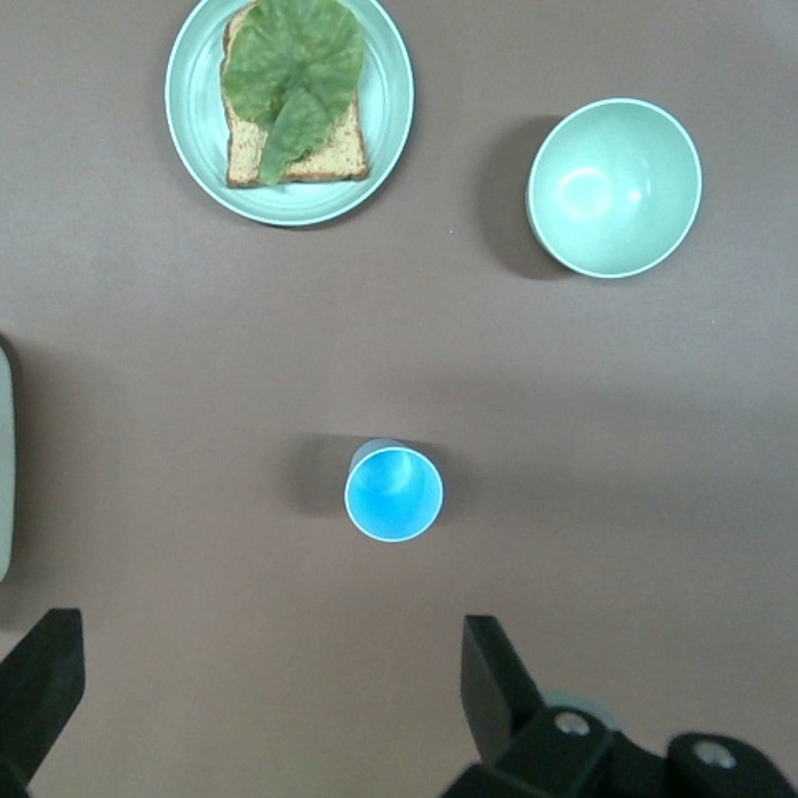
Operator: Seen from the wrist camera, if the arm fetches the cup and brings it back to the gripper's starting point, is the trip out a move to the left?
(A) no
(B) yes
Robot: A
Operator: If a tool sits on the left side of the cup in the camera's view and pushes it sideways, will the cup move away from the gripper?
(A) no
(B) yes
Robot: B
